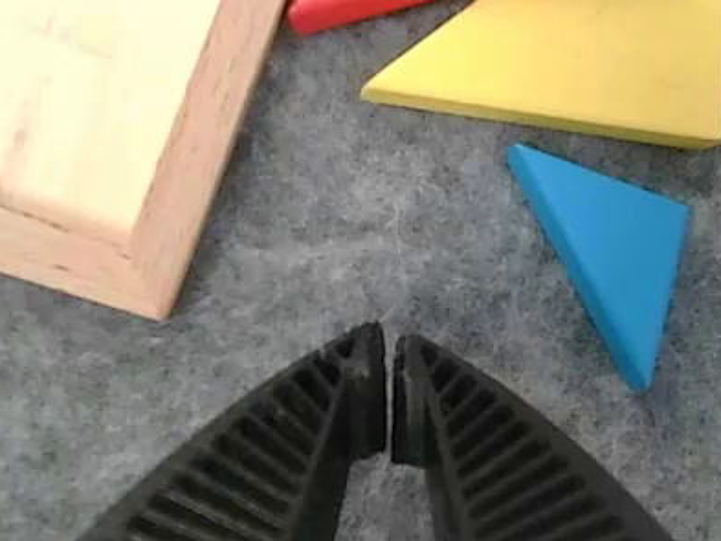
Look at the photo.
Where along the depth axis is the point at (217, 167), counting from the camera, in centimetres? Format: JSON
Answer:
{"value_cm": 13.8}
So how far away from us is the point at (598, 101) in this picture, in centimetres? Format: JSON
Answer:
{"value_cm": 14.4}
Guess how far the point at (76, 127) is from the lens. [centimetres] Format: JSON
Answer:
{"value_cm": 13.6}
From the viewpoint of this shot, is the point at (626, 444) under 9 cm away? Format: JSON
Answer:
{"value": false}
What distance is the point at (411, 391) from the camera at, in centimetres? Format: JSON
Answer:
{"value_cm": 11.4}
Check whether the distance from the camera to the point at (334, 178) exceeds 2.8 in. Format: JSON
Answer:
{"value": true}
